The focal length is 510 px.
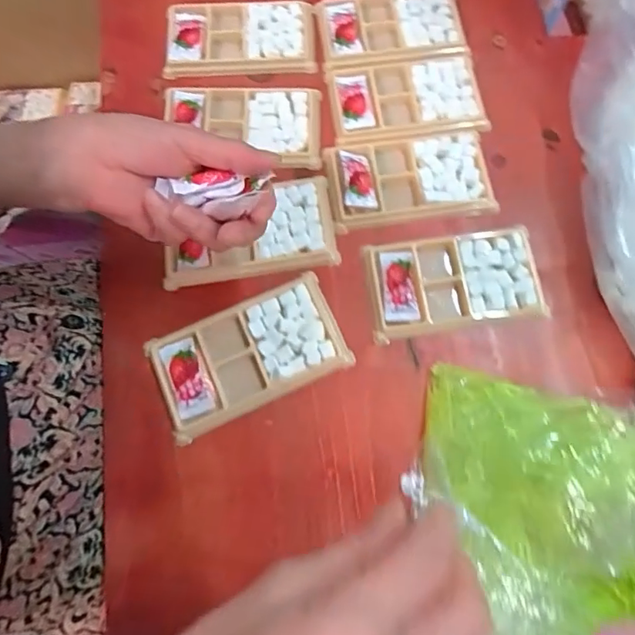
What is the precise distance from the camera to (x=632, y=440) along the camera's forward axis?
0.334 meters

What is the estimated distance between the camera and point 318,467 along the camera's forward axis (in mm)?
374

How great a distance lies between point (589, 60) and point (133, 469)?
48.6 centimetres

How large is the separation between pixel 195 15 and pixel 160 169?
26.5cm

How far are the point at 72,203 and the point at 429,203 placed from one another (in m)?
0.258

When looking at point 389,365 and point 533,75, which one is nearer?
point 389,365

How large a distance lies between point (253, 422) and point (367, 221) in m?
0.180

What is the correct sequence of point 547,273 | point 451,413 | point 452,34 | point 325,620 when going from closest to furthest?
point 325,620
point 451,413
point 547,273
point 452,34

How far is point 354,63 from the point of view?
453mm

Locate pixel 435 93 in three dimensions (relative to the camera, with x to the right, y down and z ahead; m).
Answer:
(0.106, -0.201, 0.437)

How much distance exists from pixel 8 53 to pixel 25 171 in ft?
2.251

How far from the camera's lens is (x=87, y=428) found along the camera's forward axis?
396 mm

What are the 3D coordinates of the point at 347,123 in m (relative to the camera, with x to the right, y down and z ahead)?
(0.027, -0.170, 0.434)

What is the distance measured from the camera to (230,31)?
46.5cm

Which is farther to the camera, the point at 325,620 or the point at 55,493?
the point at 55,493

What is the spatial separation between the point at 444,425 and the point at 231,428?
15.3 cm

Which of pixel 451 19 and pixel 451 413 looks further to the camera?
pixel 451 19

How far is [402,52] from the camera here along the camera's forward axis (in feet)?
1.483

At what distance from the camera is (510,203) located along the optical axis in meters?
0.424

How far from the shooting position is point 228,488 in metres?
0.377

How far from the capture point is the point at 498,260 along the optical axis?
0.397 meters

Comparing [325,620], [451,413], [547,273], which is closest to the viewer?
[325,620]

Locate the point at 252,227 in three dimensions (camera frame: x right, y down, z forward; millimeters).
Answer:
(-38, -53, 302)
